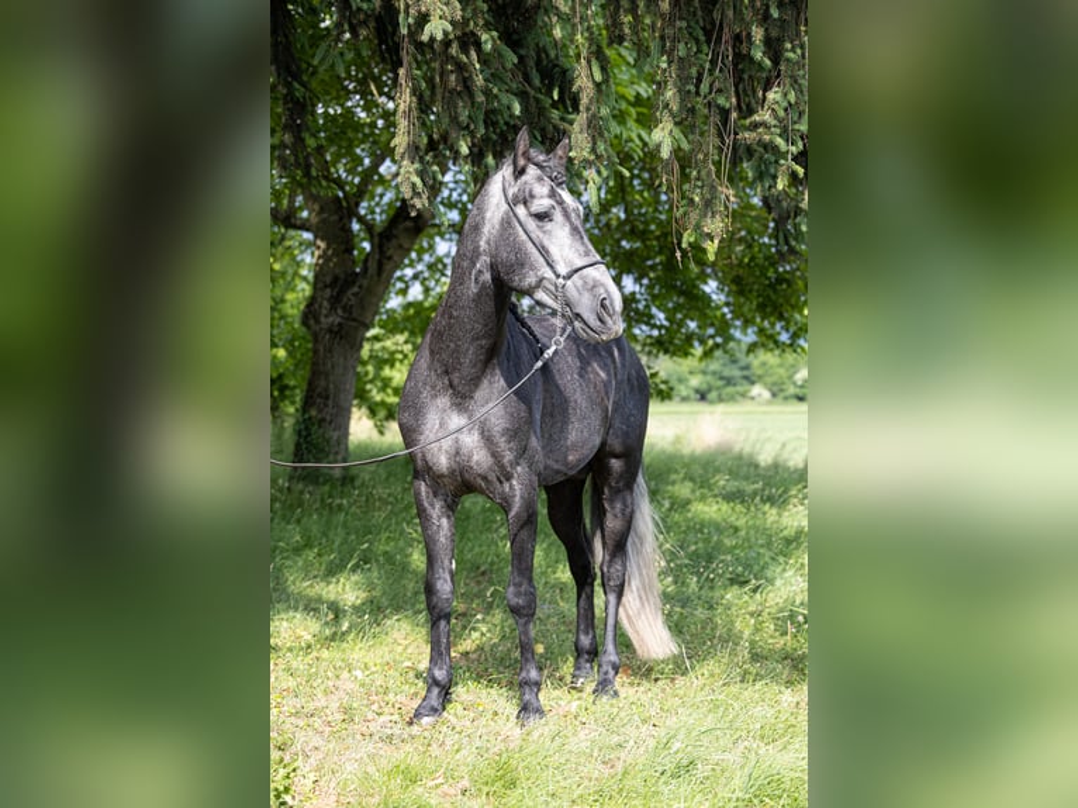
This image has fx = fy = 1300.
How far is the gray horse from me, looking through this camera in meters? Answer in JSON. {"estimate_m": 4.80}
